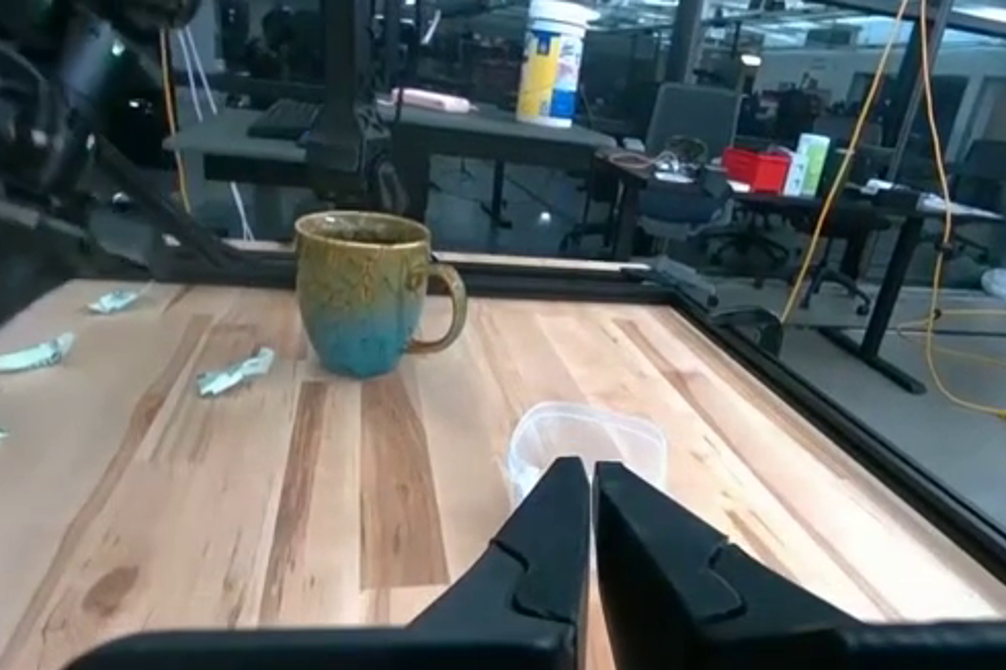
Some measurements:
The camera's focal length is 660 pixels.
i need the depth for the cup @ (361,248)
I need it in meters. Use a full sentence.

Seen from the camera, the cup @ (361,248) lies at a depth of 0.463 meters.

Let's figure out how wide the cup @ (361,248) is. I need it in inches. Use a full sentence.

Width-wise, the cup @ (361,248) comes in at 5.0 inches.

